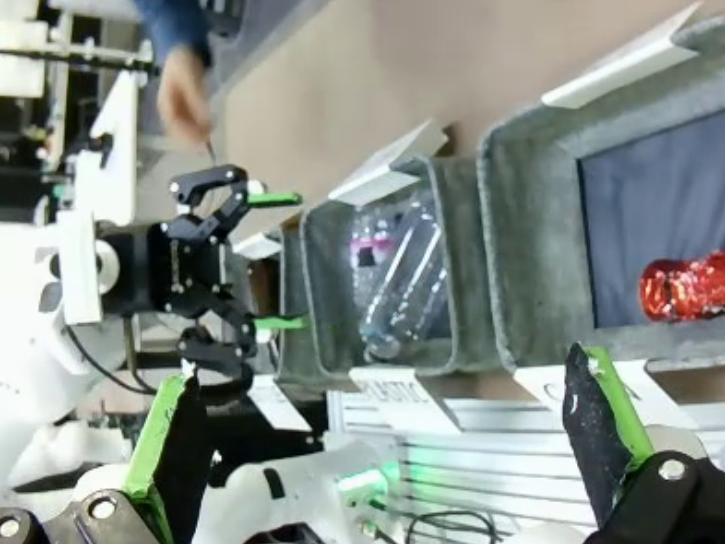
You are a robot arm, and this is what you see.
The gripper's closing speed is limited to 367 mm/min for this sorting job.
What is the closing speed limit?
367 mm/min
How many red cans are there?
One
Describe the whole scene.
Grey fabric bins with white labels stand in a row, one holding clear plastic bottles and another a crumpled red can. A black gripper with green-edged fingers is at the bottom of the view, and another robot gripper with green fingertips is on the left. A person's hand and blue sleeve appear blurred near the top.
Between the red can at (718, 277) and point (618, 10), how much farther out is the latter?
119 millimeters
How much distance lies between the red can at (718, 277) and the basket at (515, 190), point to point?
213 millimeters
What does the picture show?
A robot gripper's view of grey fabric bins holding clear plastic bottles and a crushed red can, with another robot arm nearby.
